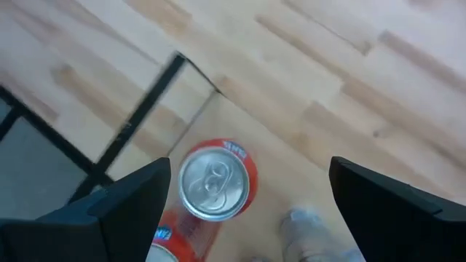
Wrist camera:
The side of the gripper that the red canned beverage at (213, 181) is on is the left.
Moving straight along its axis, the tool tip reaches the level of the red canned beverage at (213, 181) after 2.1 inches.
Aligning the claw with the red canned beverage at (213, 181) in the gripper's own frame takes 0.9 inches left and 1.5 inches down.
